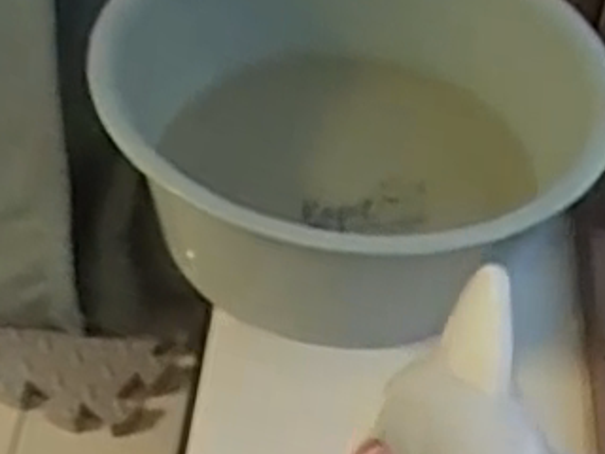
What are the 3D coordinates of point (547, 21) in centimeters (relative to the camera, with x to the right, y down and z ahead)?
(14.6, -12.2, 71.9)

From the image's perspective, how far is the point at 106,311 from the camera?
1020 mm

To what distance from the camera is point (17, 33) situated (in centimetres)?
77.1

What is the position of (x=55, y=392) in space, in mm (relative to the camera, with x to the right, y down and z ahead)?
(-205, 138, 1025)

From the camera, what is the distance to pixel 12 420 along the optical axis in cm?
103.3

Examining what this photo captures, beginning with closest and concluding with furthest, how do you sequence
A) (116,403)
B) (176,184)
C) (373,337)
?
(176,184)
(373,337)
(116,403)

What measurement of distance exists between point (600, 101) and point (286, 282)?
206mm

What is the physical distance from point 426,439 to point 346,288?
265 mm

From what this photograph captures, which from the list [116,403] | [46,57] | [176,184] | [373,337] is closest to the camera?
[176,184]

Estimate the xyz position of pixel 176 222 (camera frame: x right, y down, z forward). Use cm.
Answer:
(-7.1, -0.2, 69.3)

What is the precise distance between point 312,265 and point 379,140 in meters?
0.143

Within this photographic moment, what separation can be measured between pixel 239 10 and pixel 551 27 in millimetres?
206

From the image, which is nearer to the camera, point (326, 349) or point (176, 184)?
point (176, 184)

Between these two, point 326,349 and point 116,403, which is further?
point 116,403

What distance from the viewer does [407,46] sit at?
797mm

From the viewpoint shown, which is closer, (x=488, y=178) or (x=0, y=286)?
(x=488, y=178)

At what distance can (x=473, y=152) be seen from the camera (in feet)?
2.498

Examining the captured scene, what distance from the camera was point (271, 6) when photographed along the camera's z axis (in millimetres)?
798

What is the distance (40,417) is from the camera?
102.7 centimetres

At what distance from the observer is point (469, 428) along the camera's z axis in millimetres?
401

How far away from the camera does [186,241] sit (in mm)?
696

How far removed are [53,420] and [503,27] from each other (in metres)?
0.517

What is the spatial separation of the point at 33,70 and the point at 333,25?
0.194 m
